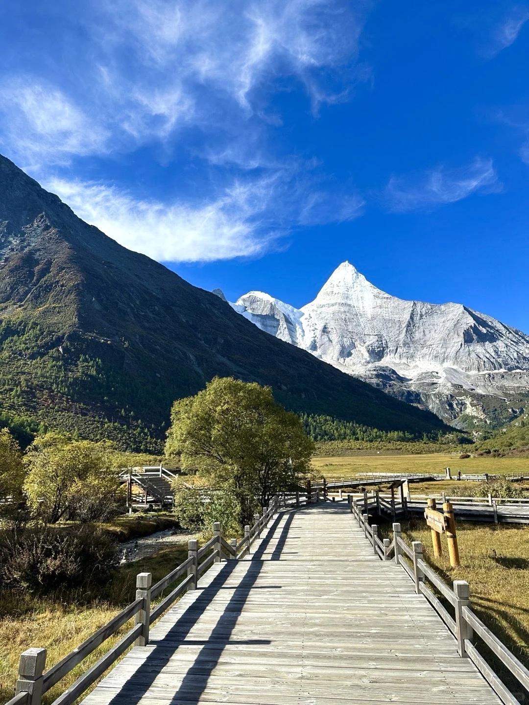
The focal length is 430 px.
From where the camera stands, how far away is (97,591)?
53.3ft

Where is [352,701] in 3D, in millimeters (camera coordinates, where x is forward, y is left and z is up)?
(5555, -1146, -4556)

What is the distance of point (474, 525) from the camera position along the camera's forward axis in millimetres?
28531

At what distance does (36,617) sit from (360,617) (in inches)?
424

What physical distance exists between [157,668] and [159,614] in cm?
140

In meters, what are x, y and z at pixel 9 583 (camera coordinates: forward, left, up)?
(15.73, 9.41, -8.55)

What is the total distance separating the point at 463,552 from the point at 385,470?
202ft

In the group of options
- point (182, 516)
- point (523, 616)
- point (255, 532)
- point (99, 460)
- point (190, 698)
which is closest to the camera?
point (190, 698)

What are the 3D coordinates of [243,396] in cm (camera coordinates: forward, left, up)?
(3173, 159, -326)

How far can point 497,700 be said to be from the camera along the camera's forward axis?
558 cm

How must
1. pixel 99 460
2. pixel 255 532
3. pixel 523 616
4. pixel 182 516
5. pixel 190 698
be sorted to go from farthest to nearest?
pixel 99 460
pixel 182 516
pixel 255 532
pixel 523 616
pixel 190 698

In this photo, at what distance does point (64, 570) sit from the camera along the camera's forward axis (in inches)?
632

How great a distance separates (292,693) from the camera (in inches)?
227

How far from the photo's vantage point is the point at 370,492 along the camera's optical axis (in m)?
45.3

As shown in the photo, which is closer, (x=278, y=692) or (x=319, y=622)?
(x=278, y=692)

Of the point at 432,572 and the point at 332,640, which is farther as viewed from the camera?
the point at 432,572

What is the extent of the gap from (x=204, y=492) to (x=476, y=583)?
17.5 meters

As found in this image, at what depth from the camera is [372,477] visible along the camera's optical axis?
61906mm

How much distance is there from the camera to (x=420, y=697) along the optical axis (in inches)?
222

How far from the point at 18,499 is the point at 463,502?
1175 inches

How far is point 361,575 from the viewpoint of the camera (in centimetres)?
1210

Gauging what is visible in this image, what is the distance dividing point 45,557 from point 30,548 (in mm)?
1000

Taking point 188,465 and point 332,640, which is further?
point 188,465
